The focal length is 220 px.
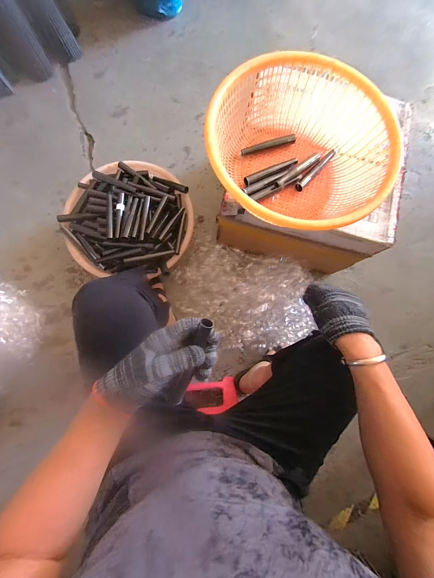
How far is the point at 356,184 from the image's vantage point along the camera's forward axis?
1.767 feet

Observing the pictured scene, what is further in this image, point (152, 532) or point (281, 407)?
point (281, 407)

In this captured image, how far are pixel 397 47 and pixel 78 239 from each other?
1613mm

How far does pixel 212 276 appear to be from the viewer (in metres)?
0.771

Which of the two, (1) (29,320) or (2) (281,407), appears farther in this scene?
(1) (29,320)

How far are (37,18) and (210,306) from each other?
121.7 cm

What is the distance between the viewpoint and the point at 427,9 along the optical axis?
1.006 metres

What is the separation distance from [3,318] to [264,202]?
0.792 meters

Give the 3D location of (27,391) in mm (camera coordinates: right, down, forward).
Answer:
(-618, 332, 725)

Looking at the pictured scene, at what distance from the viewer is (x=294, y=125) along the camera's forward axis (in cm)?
59.8

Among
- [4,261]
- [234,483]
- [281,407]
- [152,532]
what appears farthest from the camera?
[4,261]

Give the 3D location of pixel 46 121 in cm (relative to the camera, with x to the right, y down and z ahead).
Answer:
(-65.6, -64.6, 86.0)

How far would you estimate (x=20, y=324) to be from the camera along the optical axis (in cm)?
66.0

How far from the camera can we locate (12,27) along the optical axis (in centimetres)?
80.0

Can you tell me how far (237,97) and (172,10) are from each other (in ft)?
3.015

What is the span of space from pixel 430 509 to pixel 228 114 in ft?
2.379

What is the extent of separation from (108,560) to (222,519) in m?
0.095

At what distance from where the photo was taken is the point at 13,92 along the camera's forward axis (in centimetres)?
87.1

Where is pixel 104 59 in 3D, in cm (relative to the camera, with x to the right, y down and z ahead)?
(-47.0, -95.8, 92.9)

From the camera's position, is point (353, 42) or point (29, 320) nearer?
point (29, 320)

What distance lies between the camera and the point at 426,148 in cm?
94.2

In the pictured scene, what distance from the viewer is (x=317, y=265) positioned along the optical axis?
794 mm

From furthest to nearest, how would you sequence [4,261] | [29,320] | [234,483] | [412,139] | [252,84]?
[412,139]
[4,261]
[29,320]
[252,84]
[234,483]
